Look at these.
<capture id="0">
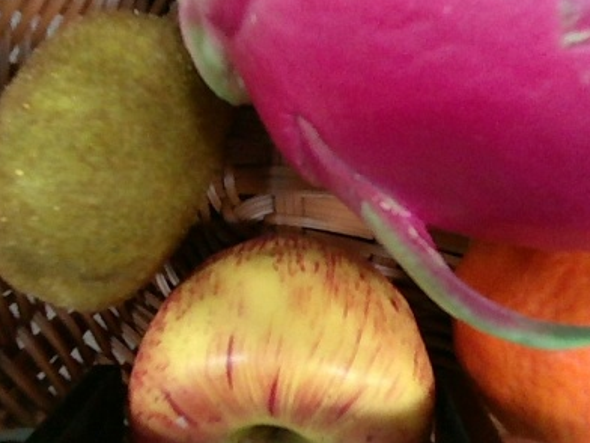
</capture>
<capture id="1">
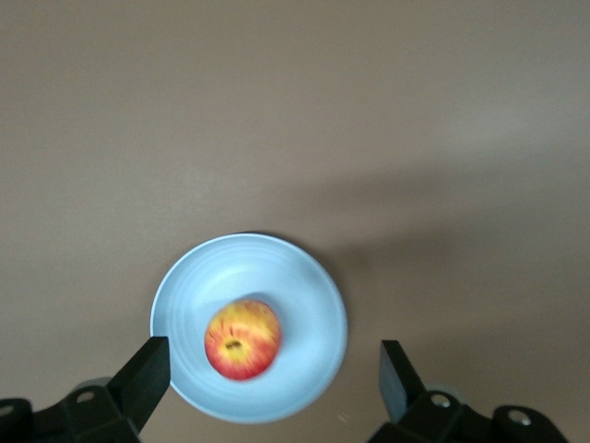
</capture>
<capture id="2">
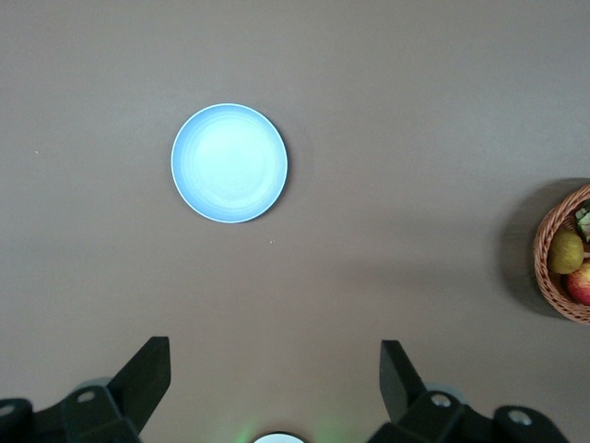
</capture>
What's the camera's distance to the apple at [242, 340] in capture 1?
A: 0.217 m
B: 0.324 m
B
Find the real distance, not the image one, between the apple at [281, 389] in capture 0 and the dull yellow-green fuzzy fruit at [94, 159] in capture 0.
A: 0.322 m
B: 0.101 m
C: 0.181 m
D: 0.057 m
D
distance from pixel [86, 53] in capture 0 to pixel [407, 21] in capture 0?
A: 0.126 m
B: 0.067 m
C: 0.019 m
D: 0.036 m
B
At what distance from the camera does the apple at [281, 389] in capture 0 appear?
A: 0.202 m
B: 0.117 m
B
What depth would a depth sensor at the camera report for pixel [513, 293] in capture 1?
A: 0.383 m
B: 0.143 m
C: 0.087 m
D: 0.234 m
A
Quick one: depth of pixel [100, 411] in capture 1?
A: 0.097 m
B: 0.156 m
A
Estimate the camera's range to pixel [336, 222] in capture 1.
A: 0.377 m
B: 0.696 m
A
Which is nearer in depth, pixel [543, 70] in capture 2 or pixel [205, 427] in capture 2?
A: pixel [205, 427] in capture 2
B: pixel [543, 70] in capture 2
B
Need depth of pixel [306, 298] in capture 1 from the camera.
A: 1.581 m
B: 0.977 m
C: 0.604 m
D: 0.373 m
D
